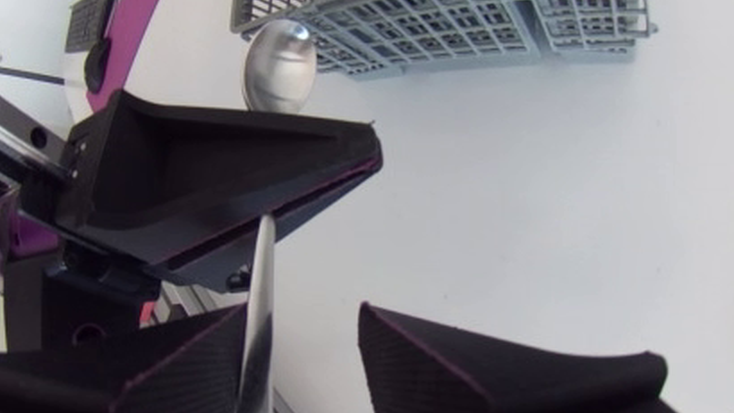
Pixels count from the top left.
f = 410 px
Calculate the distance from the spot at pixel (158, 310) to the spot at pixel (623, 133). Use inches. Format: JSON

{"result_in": 17.7}

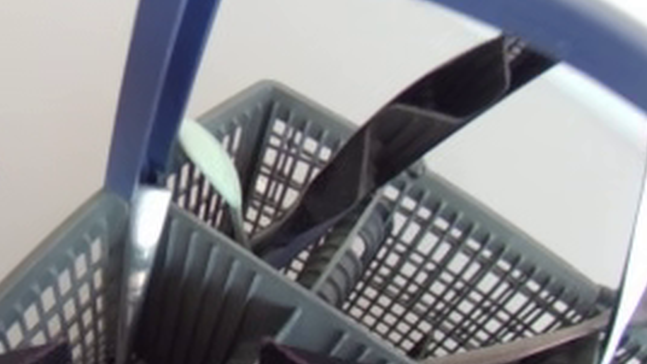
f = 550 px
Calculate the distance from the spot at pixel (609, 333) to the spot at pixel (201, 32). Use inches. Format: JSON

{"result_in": 6.7}

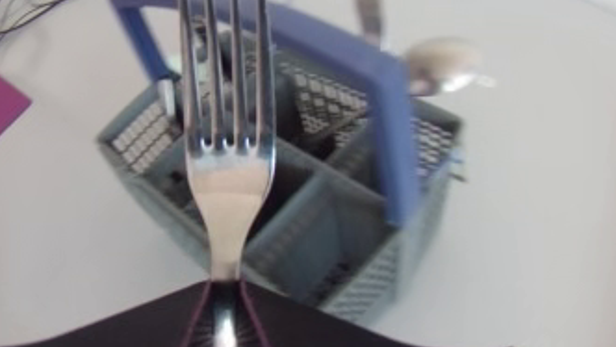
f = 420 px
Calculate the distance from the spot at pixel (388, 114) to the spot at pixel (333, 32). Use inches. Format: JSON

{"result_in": 1.5}

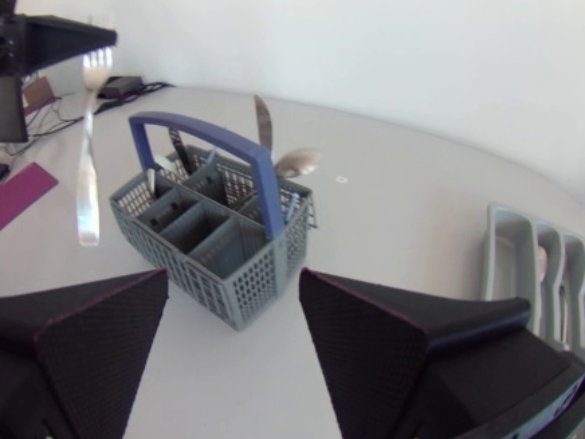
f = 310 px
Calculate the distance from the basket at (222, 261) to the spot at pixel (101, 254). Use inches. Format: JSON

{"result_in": 9.9}

